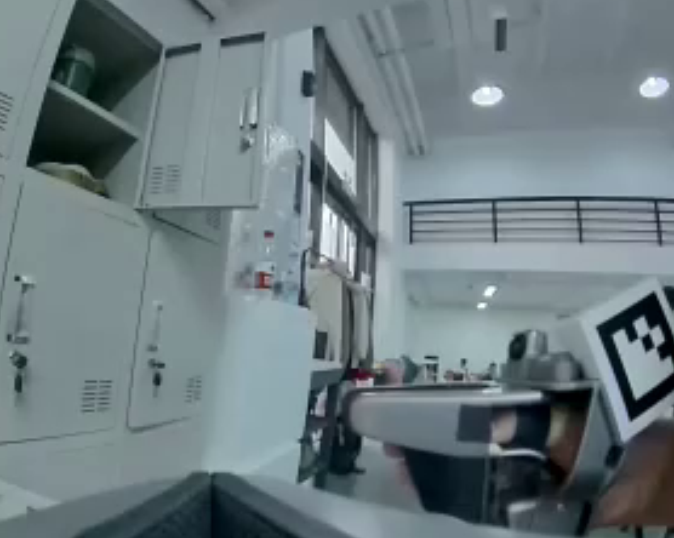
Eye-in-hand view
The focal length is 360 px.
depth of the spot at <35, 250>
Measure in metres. 0.438 m.
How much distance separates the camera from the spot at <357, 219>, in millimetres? I'd say 5295 mm.
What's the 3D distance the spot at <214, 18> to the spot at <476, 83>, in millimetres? Estimated: 5423 mm.
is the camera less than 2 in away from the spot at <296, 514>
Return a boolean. false
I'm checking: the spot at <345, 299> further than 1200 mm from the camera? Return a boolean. true
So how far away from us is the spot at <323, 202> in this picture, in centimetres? 405.6 cm, roughly.
